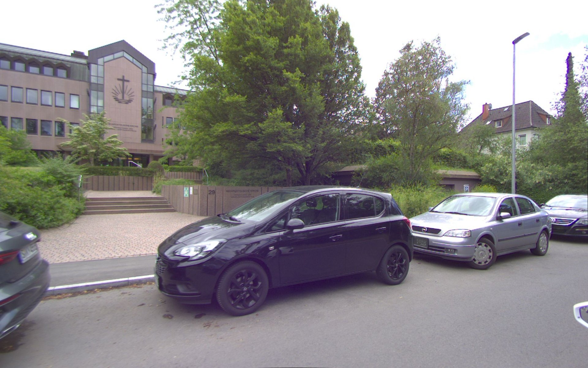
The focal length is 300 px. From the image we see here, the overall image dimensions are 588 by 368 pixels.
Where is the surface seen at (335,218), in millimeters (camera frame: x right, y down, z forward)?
(557, 437, 4236)

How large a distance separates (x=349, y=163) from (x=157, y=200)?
578 inches

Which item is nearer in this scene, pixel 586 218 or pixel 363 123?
pixel 586 218

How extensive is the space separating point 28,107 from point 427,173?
46124 mm

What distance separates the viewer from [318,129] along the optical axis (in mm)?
15613

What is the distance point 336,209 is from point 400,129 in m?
17.0

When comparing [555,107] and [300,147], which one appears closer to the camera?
[300,147]

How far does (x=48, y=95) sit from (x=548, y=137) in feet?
186

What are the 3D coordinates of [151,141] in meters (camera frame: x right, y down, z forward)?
(-19.23, -5.66, 39.92)

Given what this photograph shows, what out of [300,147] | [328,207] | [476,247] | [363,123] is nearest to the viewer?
[328,207]

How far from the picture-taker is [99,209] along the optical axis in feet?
40.3

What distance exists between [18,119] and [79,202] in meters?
38.0

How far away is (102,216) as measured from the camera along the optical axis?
34.7 feet

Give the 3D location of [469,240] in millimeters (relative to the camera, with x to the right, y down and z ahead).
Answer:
(3223, 979, 5622)

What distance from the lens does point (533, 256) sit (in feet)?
22.0

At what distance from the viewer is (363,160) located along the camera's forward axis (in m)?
23.9

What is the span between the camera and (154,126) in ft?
146

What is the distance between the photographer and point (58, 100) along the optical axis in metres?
41.2

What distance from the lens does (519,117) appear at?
134 feet

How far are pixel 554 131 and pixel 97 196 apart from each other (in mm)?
37099

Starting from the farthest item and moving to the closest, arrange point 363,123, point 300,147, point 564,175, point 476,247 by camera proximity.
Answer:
point 564,175
point 363,123
point 300,147
point 476,247

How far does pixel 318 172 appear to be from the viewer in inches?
966

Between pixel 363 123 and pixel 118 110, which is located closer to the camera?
pixel 363 123
